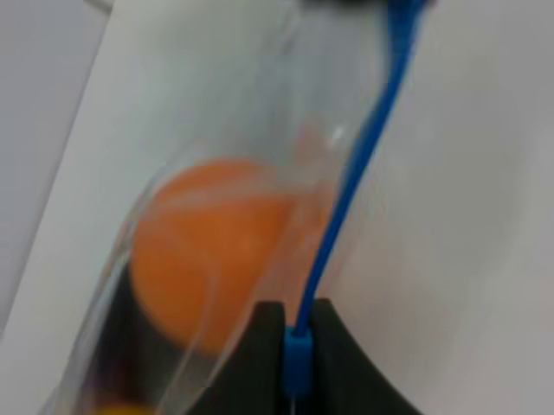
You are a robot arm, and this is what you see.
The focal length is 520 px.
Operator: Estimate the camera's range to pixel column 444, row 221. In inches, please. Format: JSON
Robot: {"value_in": 9.4}
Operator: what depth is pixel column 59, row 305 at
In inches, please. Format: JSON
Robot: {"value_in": 15.5}
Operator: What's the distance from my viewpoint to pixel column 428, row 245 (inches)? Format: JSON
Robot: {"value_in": 9.4}
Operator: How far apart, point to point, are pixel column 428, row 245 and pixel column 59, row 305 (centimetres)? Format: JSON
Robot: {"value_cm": 28.5}
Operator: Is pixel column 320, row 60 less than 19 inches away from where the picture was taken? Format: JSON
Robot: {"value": true}
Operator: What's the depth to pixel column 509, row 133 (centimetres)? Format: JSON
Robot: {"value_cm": 23.0}
